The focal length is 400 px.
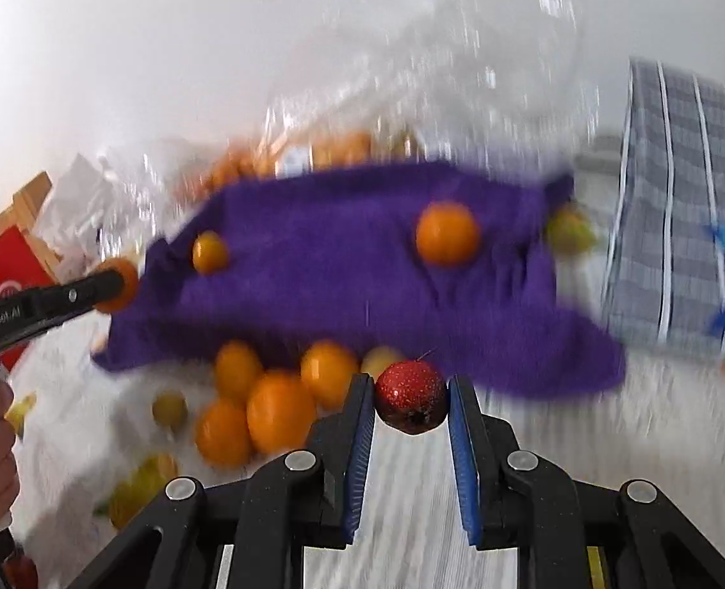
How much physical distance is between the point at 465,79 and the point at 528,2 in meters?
0.17

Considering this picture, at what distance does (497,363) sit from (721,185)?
0.814 ft

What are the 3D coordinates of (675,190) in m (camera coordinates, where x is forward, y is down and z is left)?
(0.221, -0.079, -0.234)

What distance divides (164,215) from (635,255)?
0.50 m

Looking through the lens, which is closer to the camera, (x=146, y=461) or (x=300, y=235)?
(x=146, y=461)

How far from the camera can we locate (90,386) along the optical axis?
0.29m

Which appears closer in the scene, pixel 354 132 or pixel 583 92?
pixel 583 92

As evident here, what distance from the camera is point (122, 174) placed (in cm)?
41.9

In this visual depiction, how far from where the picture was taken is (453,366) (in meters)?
0.20

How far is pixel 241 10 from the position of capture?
444 mm

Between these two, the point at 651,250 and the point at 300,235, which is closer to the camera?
the point at 651,250

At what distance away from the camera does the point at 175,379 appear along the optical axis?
0.27 m

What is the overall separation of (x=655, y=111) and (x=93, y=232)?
2.700 ft

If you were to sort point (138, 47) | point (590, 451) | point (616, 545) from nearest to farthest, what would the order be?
point (616, 545) < point (590, 451) < point (138, 47)

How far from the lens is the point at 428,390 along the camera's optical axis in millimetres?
111

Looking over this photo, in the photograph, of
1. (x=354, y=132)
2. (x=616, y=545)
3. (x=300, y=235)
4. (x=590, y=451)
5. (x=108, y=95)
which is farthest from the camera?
(x=108, y=95)

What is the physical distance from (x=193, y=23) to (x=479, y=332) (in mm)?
620

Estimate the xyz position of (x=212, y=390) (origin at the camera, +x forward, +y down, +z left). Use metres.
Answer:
(0.250, 0.065, 0.103)

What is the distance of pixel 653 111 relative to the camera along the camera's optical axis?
25.0cm

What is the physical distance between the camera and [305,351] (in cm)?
22.5

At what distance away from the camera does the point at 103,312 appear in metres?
0.22

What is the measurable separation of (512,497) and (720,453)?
0.15 m

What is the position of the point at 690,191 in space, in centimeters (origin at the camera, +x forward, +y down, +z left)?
(21.7, -8.0, -25.0)
